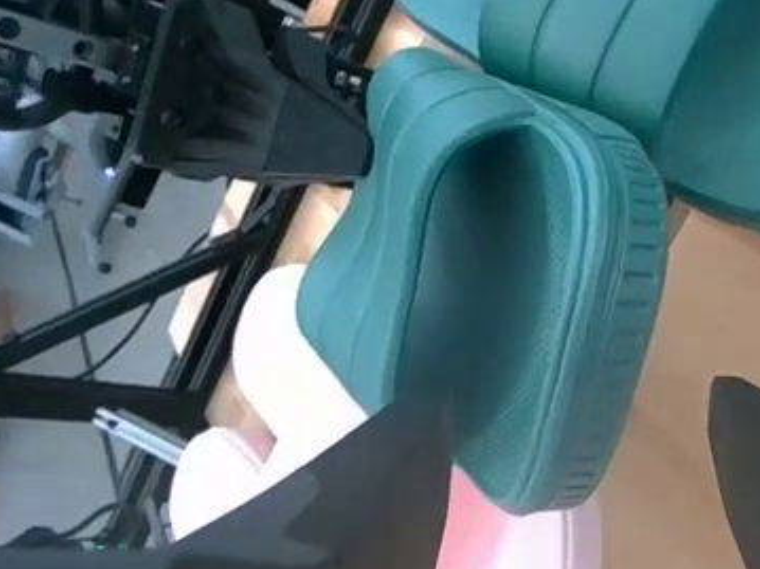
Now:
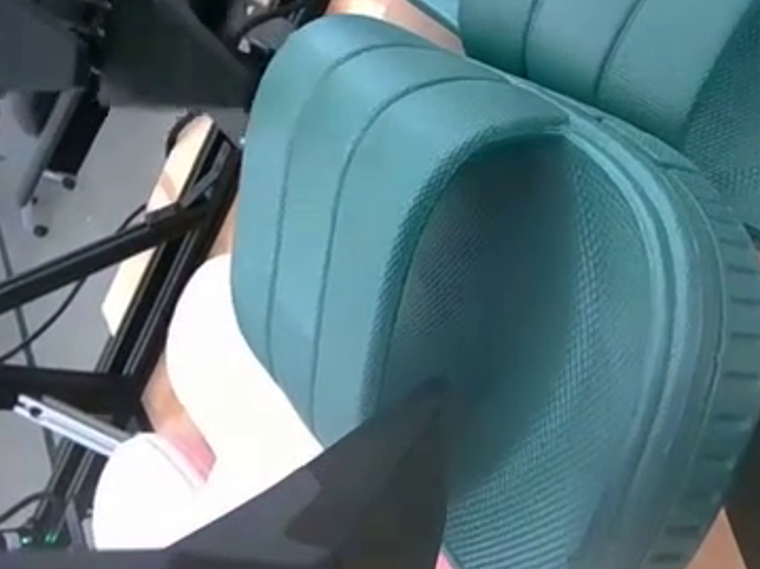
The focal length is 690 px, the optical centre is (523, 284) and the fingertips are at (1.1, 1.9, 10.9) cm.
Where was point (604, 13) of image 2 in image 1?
[596, 29]
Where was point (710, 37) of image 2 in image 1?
[681, 37]
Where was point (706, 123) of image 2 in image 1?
[687, 116]
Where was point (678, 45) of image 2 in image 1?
[654, 47]
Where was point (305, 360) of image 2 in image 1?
[350, 342]
